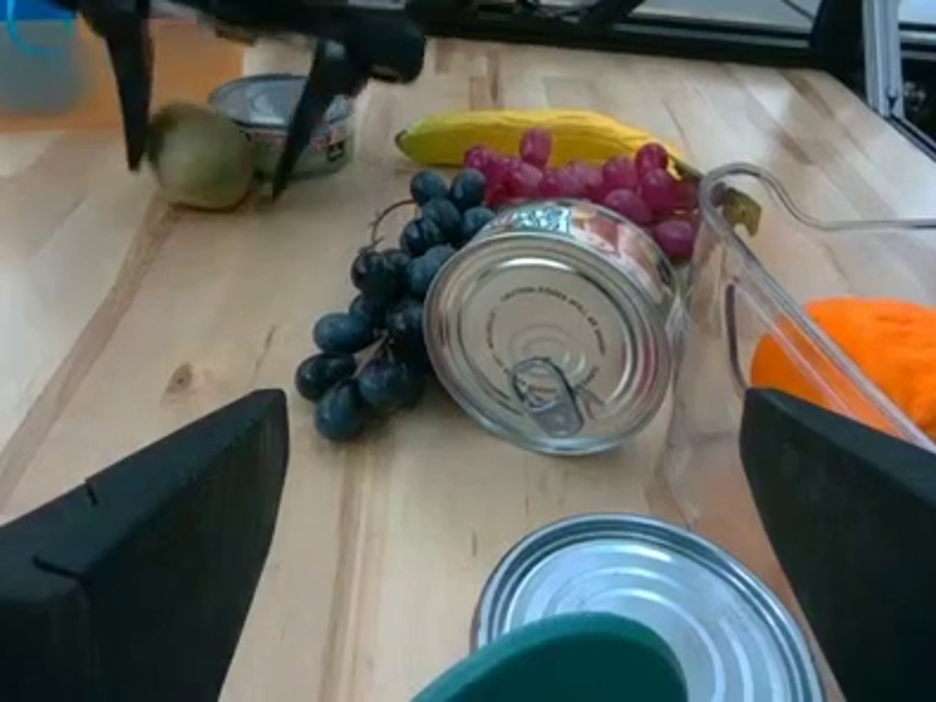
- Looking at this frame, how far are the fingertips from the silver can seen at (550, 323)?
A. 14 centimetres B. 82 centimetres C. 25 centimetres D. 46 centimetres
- A
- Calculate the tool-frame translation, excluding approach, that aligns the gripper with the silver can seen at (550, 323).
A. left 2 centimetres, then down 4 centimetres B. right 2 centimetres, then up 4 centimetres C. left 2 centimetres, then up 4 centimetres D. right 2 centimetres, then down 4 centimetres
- D
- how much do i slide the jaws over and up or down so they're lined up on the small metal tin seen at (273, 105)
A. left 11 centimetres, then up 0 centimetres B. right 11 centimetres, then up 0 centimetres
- A
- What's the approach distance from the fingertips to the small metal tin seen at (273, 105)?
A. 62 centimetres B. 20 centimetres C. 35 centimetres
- C
